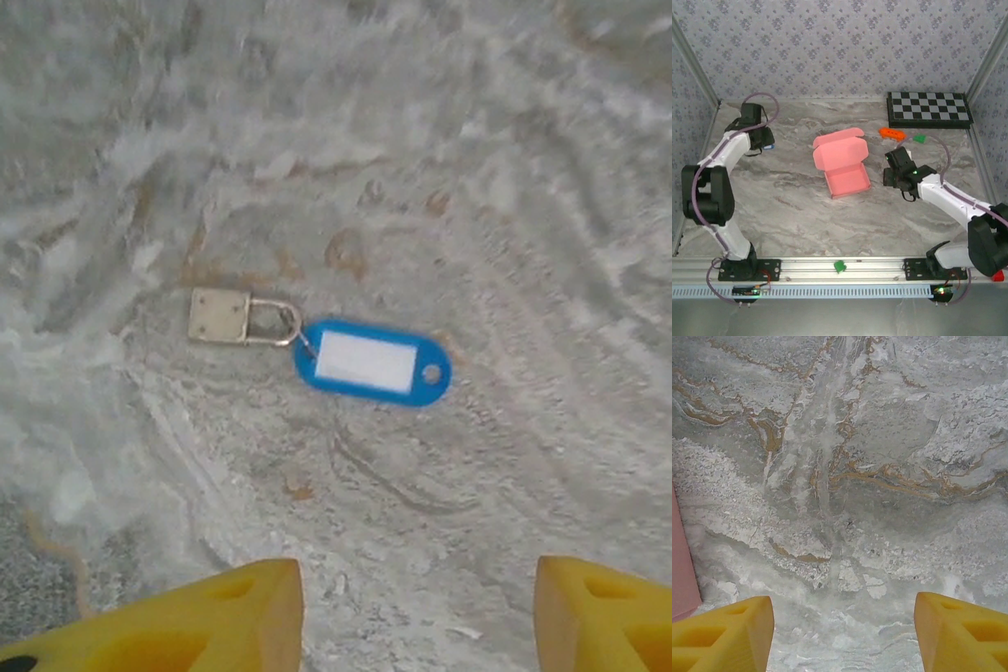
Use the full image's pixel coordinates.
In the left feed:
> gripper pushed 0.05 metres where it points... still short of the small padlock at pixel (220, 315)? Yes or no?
yes
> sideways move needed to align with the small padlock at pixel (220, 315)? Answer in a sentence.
The TCP must translate sideways to align with the small padlock at pixel (220, 315), by 0.060 metres left.
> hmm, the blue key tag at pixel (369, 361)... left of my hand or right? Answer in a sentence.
With the gripper as reference, the blue key tag at pixel (369, 361) sits to the left.
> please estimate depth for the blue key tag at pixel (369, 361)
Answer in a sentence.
The depth of the blue key tag at pixel (369, 361) is 0.200 metres.
